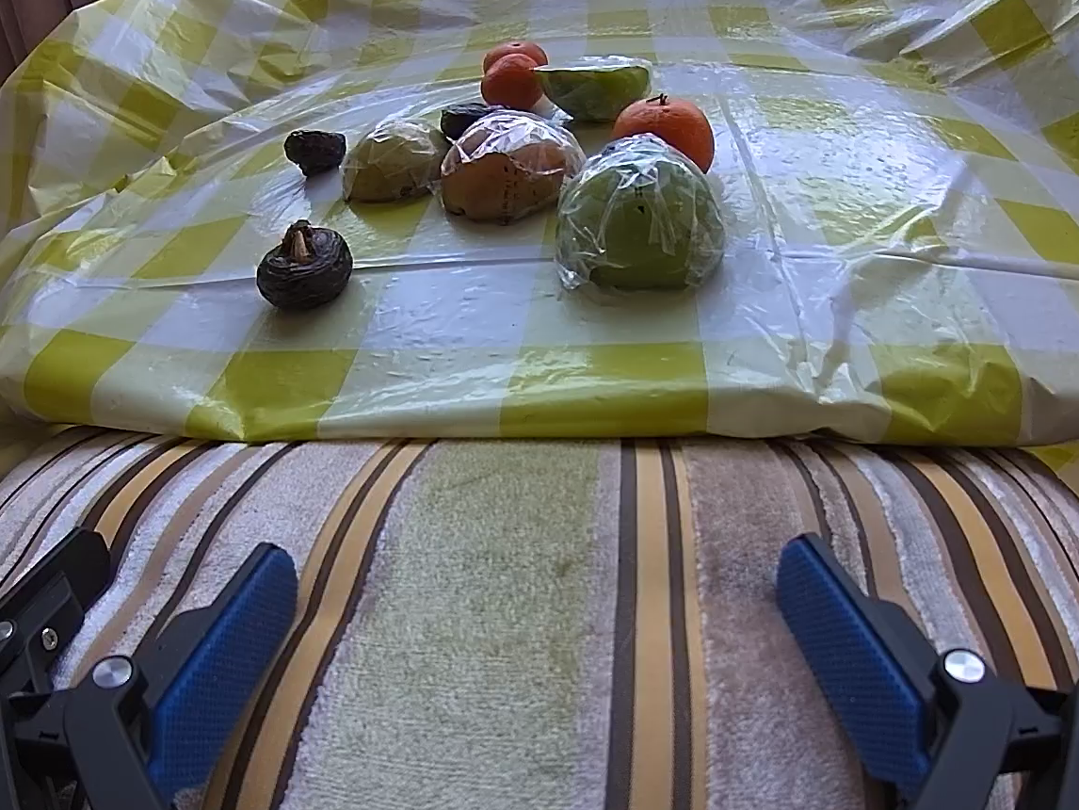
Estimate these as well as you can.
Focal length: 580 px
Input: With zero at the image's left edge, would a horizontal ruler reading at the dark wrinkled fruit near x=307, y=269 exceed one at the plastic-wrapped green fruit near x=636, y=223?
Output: no
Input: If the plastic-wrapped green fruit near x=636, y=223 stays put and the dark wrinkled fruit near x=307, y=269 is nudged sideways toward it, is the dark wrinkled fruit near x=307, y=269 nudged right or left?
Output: right
